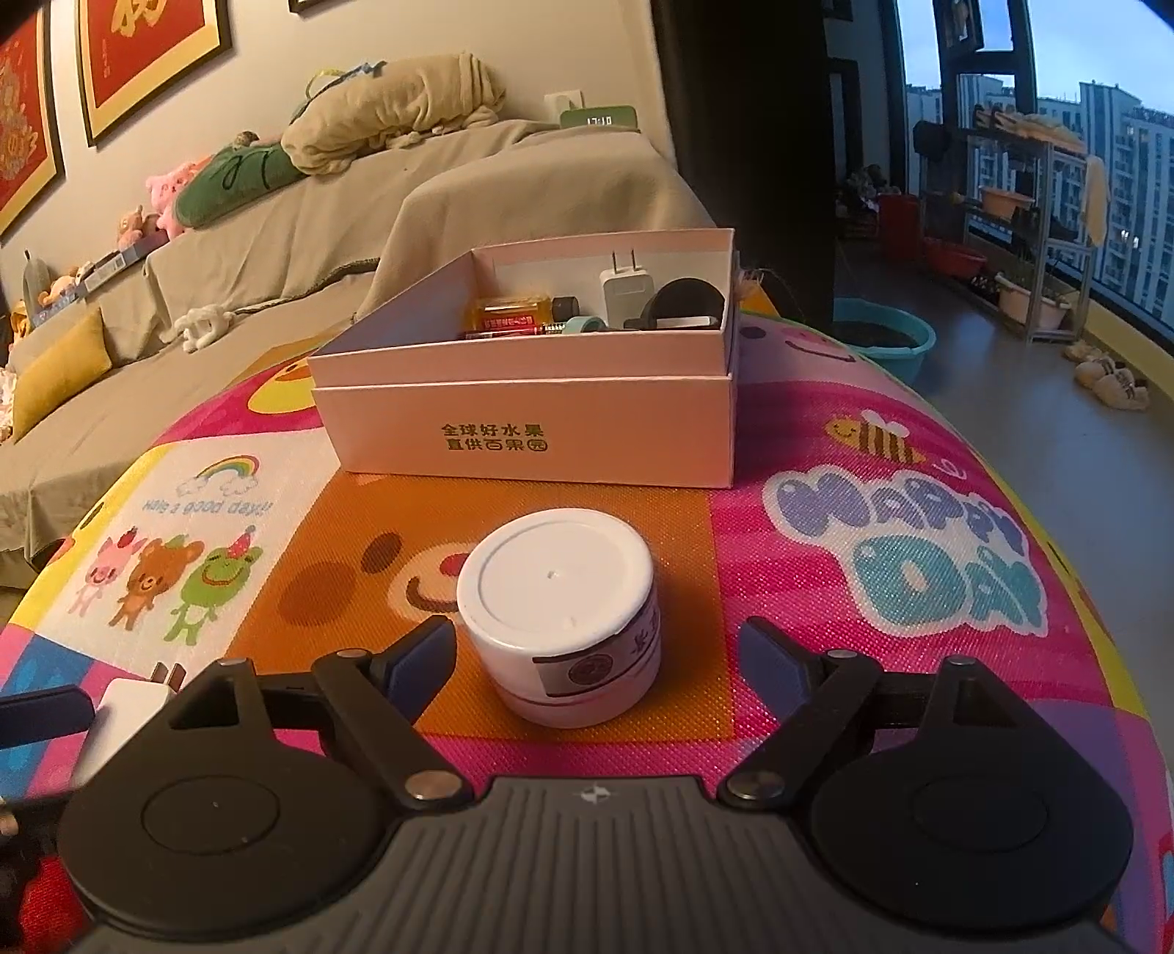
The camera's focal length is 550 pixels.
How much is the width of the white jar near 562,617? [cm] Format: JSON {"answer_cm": 5.0}
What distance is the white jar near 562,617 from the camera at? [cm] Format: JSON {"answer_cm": 13.3}
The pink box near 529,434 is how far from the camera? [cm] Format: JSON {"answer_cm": 22.8}
